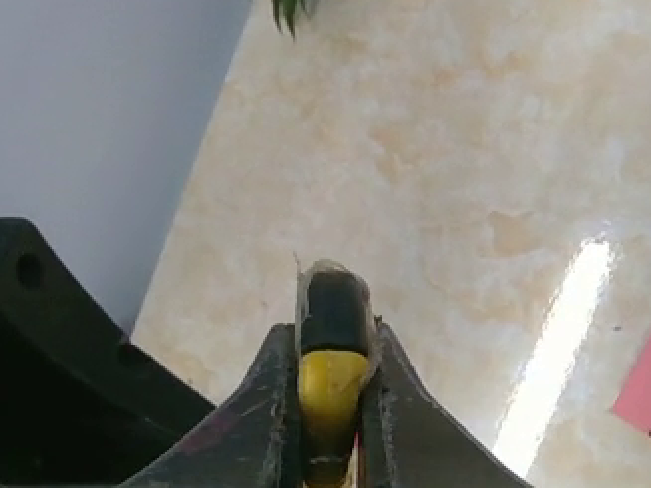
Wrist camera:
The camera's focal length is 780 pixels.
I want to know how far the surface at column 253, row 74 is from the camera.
664 mm.
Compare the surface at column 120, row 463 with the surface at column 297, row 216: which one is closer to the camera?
The surface at column 120, row 463.
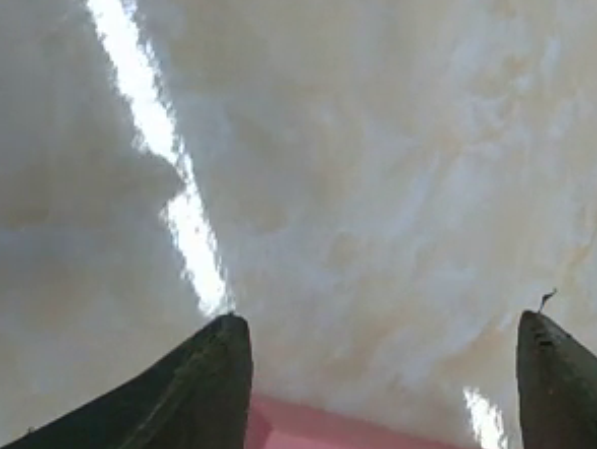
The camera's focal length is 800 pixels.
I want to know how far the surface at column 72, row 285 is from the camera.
171 mm.
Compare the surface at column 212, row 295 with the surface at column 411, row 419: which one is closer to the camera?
The surface at column 212, row 295.
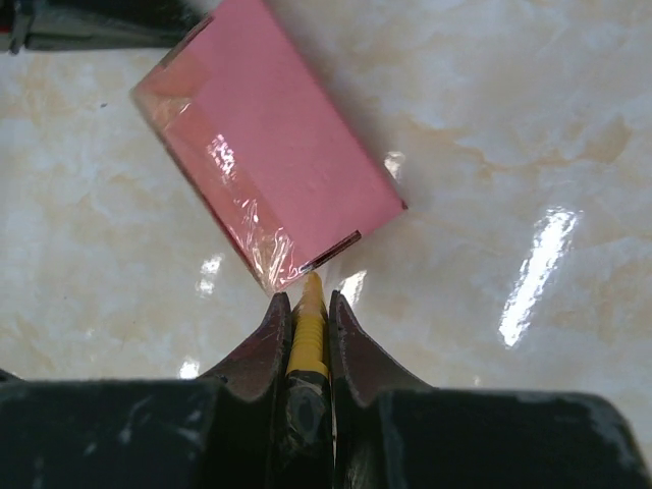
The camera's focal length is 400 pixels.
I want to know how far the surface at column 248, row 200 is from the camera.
197 mm.
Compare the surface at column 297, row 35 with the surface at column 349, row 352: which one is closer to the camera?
The surface at column 349, row 352.
